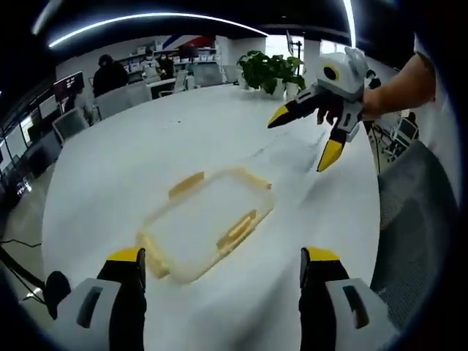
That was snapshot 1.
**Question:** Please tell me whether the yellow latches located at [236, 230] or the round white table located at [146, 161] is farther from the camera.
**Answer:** That would be the round white table.

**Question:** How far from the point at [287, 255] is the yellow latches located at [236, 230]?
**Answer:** 72 millimetres or so.

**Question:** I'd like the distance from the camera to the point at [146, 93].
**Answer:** Looks like 1069 millimetres.

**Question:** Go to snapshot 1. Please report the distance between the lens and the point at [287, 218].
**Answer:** Roughly 196 millimetres.

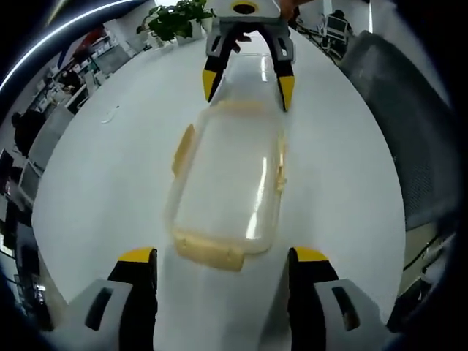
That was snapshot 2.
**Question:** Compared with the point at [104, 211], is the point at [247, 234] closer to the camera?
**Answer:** Yes.

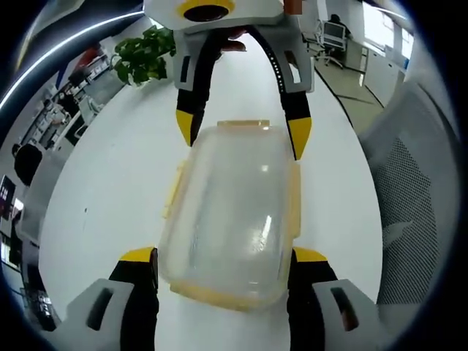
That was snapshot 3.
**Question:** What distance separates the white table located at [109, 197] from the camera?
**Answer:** I'd say 266 millimetres.

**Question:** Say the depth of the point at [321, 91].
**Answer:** Somewhere near 298 millimetres.

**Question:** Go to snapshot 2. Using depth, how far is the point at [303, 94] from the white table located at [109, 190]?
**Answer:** Straight line: 347 millimetres.

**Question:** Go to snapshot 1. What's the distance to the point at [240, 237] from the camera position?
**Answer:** It's roughly 166 millimetres from the lens.

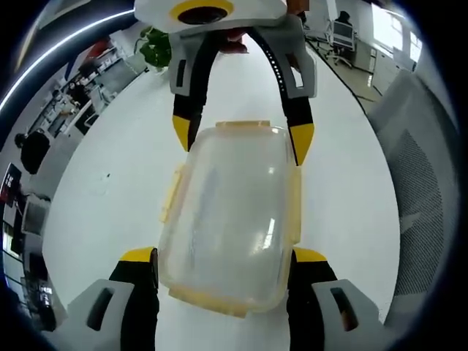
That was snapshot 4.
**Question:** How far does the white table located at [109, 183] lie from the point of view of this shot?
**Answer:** About 294 millimetres.

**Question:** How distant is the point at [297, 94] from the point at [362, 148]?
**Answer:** ~199 millimetres

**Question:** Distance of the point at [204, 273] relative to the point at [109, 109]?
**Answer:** It comes to 1032 millimetres.

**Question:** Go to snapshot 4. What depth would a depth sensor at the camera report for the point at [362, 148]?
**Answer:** It's about 192 millimetres away.

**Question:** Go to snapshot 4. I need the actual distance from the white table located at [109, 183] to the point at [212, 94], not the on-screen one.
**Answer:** 344 millimetres or so.

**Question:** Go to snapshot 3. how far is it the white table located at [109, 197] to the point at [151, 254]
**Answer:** That's roughly 282 millimetres.

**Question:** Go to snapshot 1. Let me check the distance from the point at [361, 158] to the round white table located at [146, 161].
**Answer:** About 554 millimetres apart.

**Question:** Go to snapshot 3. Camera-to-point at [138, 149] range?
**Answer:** It's about 321 millimetres away.

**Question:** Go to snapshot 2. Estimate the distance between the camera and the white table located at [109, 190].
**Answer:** That's 187 millimetres.

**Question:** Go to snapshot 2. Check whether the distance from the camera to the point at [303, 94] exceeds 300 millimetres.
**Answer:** No.

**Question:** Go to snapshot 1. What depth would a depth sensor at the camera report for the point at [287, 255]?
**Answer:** Its depth is about 157 millimetres.

